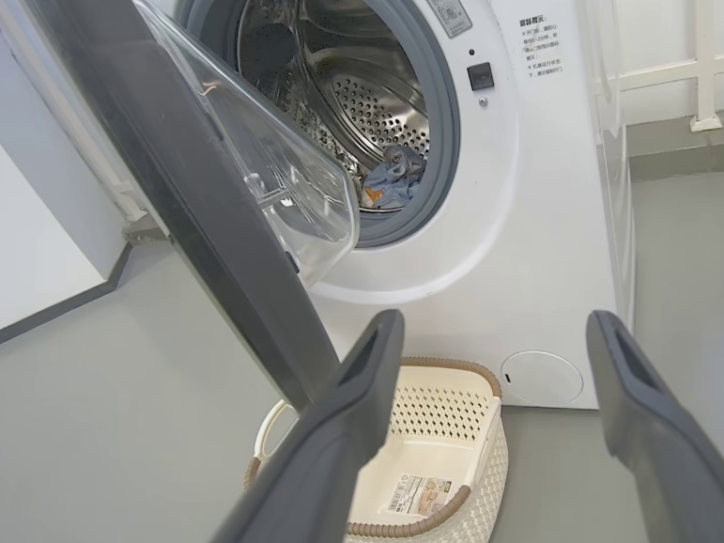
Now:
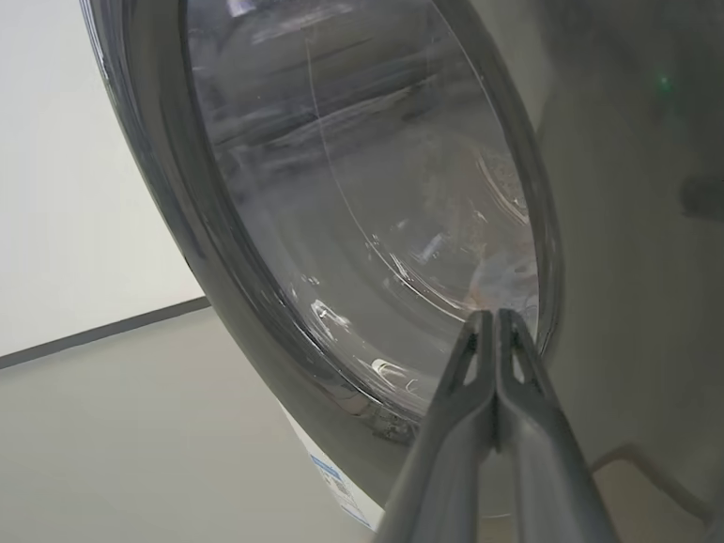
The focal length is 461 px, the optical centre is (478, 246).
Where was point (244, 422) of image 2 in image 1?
[173, 367]
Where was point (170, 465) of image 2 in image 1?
[113, 415]
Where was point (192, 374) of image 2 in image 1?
[94, 355]
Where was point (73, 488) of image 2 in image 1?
[16, 462]
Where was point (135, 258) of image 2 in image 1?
out of view
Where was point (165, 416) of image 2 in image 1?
[85, 389]
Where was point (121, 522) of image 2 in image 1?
[86, 463]
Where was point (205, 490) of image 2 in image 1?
[159, 416]
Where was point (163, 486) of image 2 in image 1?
[115, 429]
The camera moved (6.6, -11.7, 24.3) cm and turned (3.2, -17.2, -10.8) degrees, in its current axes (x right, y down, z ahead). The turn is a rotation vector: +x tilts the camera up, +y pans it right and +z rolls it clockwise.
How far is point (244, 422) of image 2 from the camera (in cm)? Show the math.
In image 1: (173, 367)
Lens distortion: small
Corrected for the turn = (173, 367) rotated by (-3.2, 17.2, 10.8) degrees = (324, 336)
Shift in y = 336 - 422 = -86 px
Pixels from centre = 336 - 246 = 90 px
Depth = (focal length · move down - pixels from centre · move ahead) / shift = (461 · (-11.7) - 90 · 24.3) / (-86) = (-5393.7 - 2187) / (-86) = -7580.7 / (-86) = 88.1 cm
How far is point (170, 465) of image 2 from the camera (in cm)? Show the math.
In image 1: (113, 415)
Lens distortion: too large to triangulate
Depth by eye ≈ 80.3 cm
